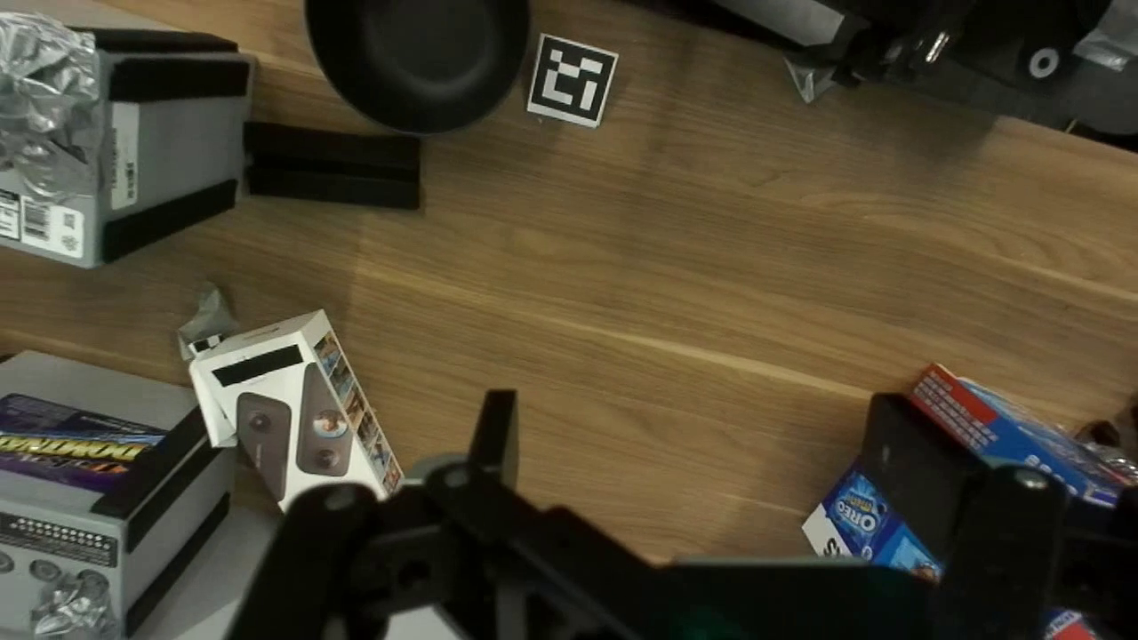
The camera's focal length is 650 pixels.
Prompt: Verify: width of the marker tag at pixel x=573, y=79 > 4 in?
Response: No

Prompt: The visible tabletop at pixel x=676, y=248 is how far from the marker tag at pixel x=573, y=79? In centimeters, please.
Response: I'd say 18.2 cm.

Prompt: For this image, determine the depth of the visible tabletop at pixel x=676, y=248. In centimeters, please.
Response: Maybe 62.9 cm.

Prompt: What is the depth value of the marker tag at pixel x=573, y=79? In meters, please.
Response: Its depth is about 0.563 m.

